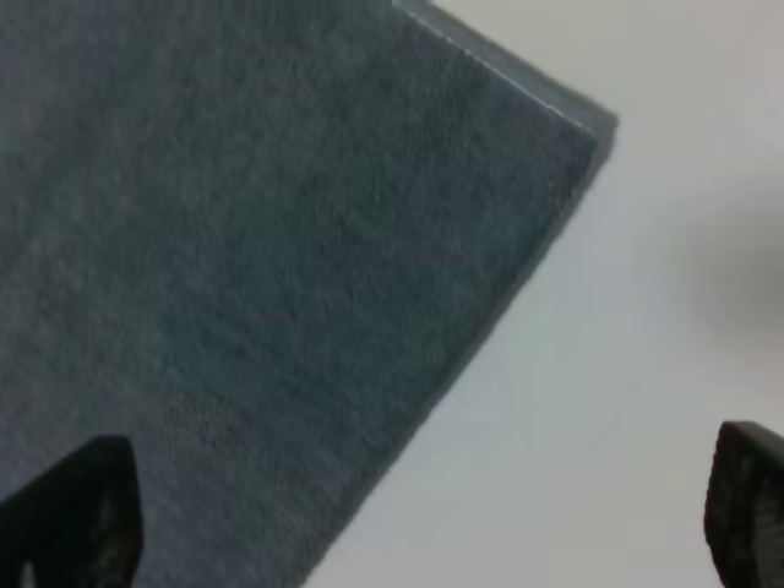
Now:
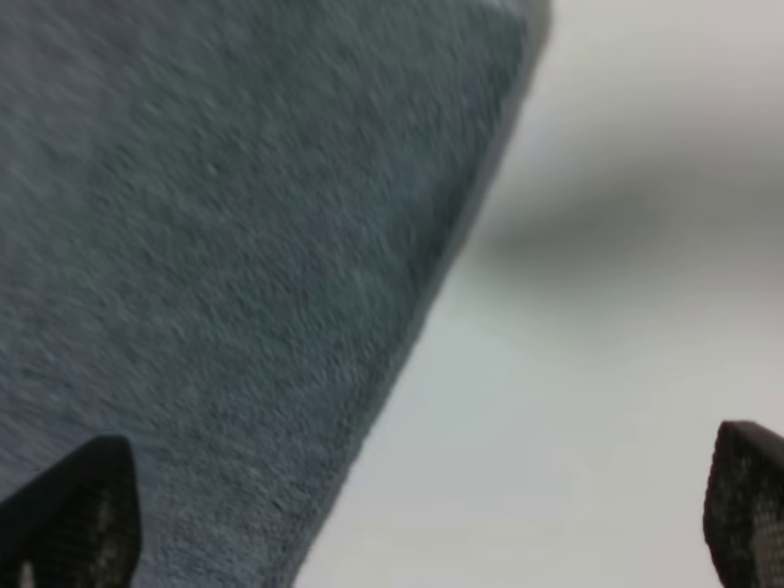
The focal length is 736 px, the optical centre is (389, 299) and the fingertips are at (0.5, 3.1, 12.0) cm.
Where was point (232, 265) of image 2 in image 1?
[374, 264]
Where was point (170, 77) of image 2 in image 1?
[367, 137]
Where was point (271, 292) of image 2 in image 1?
[395, 288]
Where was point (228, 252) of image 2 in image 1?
[374, 255]
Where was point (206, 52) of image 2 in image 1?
[394, 125]
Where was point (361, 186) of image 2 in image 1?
[471, 227]
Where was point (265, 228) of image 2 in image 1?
[402, 244]
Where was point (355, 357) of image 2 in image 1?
[442, 342]
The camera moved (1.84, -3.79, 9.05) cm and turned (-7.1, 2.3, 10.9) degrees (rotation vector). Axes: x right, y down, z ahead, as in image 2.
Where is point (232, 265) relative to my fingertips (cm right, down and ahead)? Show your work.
In image 1: (374, 264)
Lens distortion: small
Corrected for the turn = (374, 264) rotated by (7.1, -2.3, -10.9) degrees = (329, 178)
Parallax in x = 329 - 232 = 97 px
Pixels from centre = 329 - 389 = -60 px
Depth = (focal length * move right - pixels from centre * move ahead) / parallax = (736 * 1.84 - (-60) * 9.05) / 97 = (1354.24 - (-543)) / 97 = 1897.24 / 97 = 19.6 cm
Right of the camera = (x - centre x) * depth / focal length = (232 - 389) * 19.6 / 736 = -4.2 cm
Down from the camera = (y - centre y) * depth / focal length = (265 - 299) * 19.6 / 736 = -0.9 cm
Offset = (right, down, depth) - fingertips = (-4.2, -0.9, 19.6) - (0.5, 3.1, 12.0) = (-4.7, -4.0, 7.6) cm
Between the fingers? no
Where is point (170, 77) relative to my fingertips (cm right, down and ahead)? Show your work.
In image 1: (367, 137)
Lens distortion: small
Corrected for the turn = (367, 137) rotated by (7.1, -2.3, -10.9) degrees = (296, 48)
Parallax in x = 296 - 170 = 126 px
Pixels from centre = 296 - 389 = -93 px
Depth = (focal length * move right - pixels from centre * move ahead) / parallax = (736 * 1.84 - (-93) * 9.05) / 126 = (1354.24 - (-841.65)) / 126 = 2195.89 / 126 = 17.4 cm
Right of the camera = (x - centre x) * depth / focal length = (170 - 389) * 17.4 / 736 = -5.2 cm
Down from the camera = (y - centre y) * depth / focal length = (77 - 299) * 17.4 / 736 = -5.2 cm
Offset = (right, down, depth) - fingertips = (-5.2, -5.2, 17.4) - (0.5, 3.1, 12.0) = (-5.7, -8.3, 5.4) cm
Between the fingers? no
